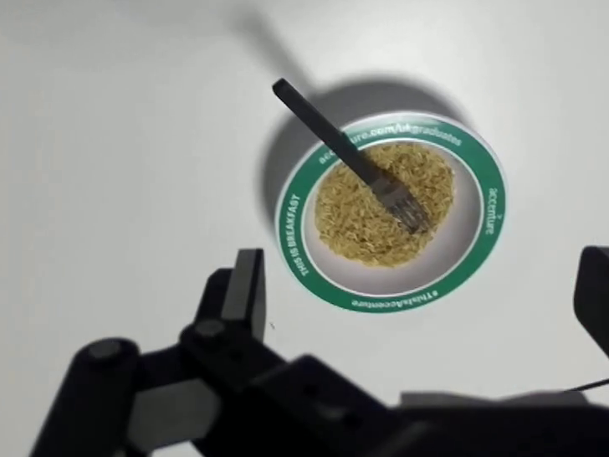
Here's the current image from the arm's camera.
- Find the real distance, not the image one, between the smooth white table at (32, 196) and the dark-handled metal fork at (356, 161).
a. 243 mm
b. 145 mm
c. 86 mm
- a. 243 mm
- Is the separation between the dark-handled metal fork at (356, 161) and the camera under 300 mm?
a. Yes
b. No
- b. No
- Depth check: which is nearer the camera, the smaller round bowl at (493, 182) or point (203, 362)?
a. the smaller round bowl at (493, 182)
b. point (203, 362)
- b. point (203, 362)
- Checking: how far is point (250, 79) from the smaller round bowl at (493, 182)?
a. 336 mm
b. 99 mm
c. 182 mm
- c. 182 mm
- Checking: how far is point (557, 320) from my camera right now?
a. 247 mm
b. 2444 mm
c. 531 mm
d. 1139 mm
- c. 531 mm
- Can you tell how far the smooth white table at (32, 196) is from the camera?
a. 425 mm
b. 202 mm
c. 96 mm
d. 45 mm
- a. 425 mm
